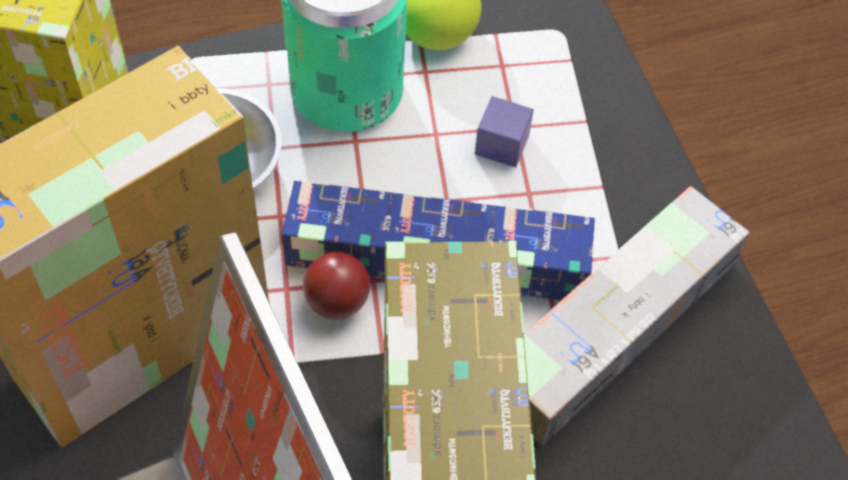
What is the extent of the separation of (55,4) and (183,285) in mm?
175

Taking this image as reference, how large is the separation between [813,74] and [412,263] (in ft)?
4.855

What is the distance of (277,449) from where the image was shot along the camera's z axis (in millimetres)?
582

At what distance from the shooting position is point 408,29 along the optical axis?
913mm

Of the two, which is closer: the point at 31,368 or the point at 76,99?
the point at 31,368

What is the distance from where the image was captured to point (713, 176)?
6.002 ft

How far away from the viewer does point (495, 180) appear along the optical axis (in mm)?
879

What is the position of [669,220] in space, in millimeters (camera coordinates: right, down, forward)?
(158, -13, 819)

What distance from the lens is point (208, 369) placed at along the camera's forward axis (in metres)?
0.651

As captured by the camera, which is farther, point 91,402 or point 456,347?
point 91,402

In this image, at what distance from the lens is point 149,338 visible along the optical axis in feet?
2.433

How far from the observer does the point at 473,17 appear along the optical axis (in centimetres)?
90.9

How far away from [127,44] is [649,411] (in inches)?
52.68

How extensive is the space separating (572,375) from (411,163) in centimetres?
20.9

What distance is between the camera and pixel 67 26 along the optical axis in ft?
2.337

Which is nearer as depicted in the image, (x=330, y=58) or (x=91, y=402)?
(x=91, y=402)

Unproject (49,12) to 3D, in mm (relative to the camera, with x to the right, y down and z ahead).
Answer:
(-212, -129, 717)
